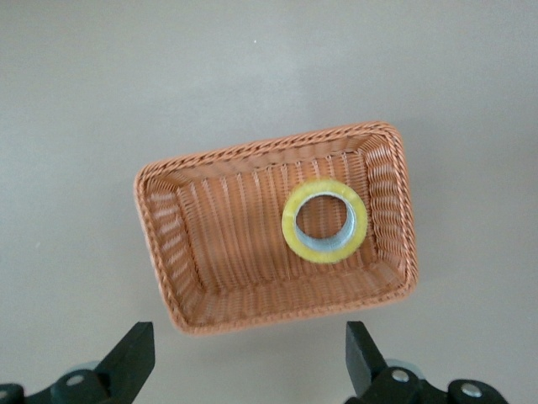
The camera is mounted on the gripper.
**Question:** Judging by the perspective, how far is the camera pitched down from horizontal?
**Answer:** 80°

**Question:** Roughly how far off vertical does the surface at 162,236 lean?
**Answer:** 22°

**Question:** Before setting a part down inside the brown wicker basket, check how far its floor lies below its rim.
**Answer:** 2.4 in

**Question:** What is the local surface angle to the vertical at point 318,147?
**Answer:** 20°

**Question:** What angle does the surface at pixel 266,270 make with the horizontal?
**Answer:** 1°

